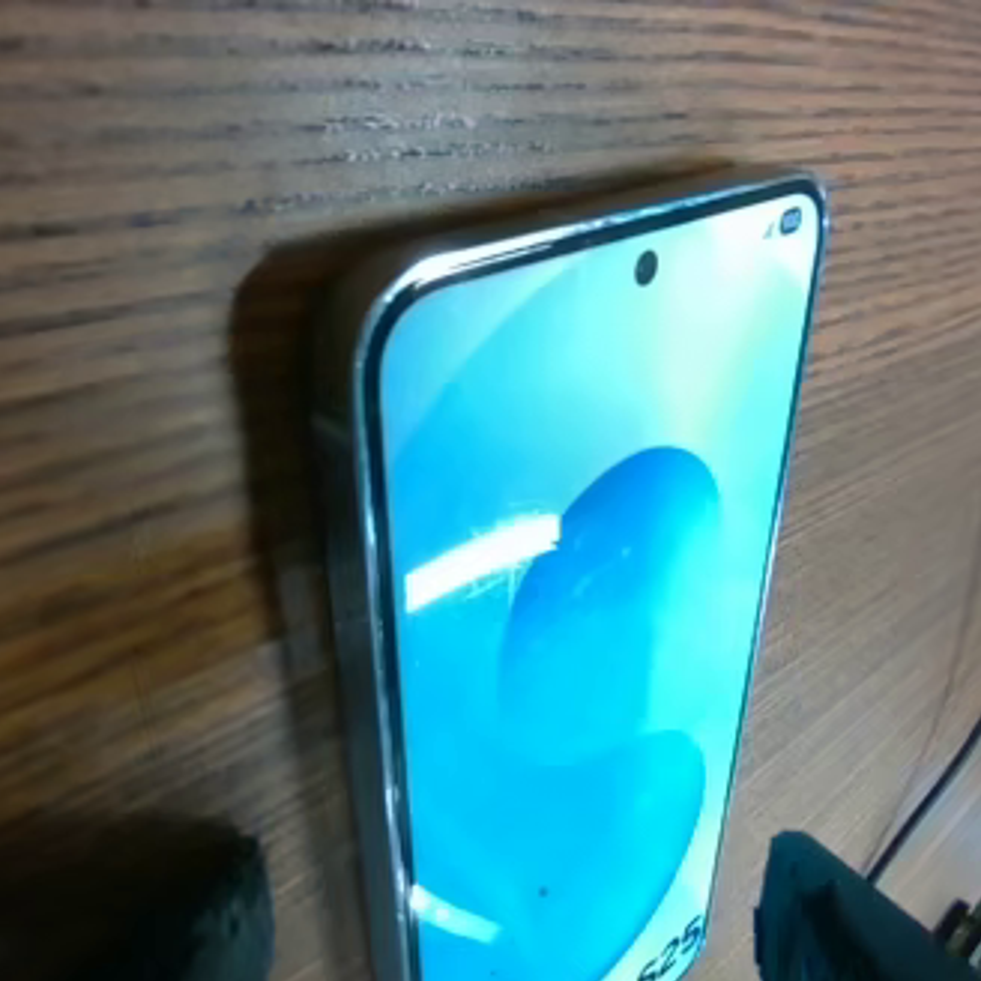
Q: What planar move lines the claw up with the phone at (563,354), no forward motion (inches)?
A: Right: 0.2 inches, up: 1.9 inches
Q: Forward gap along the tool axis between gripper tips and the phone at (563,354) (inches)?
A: 0.6 inches
